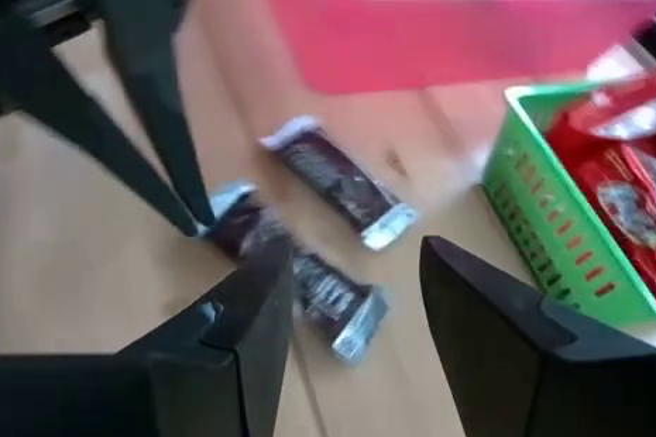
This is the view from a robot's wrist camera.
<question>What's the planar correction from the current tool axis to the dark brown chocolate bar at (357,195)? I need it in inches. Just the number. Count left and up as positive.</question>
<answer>(-0.2, -1.0)</answer>
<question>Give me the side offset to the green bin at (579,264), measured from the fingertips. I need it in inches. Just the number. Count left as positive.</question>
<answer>-3.7</answer>
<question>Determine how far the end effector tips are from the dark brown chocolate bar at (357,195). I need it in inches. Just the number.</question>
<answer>4.1</answer>
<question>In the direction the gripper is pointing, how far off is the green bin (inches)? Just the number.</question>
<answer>2.7</answer>
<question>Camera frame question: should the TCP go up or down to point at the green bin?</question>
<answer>down</answer>
